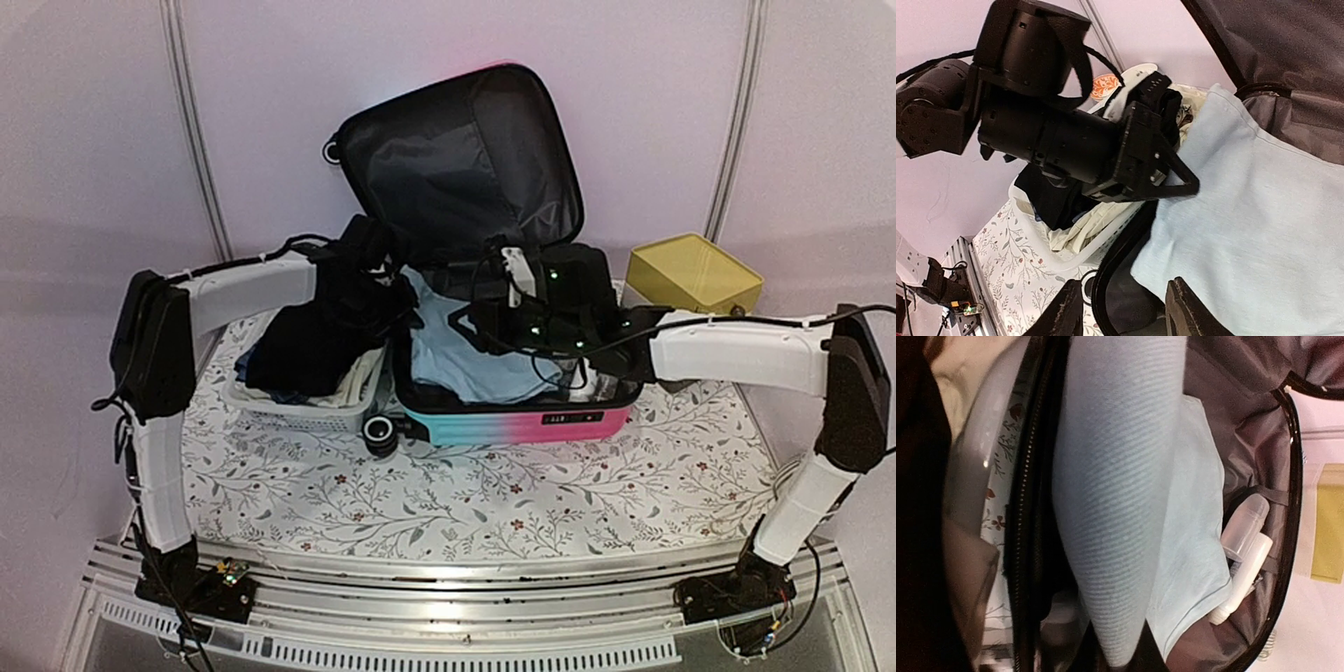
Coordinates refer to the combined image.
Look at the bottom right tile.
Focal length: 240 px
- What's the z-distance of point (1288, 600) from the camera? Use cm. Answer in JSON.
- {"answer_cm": 53.2}
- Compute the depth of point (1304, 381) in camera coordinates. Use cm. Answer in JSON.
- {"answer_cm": 24.3}
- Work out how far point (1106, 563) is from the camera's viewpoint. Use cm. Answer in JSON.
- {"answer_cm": 6.2}
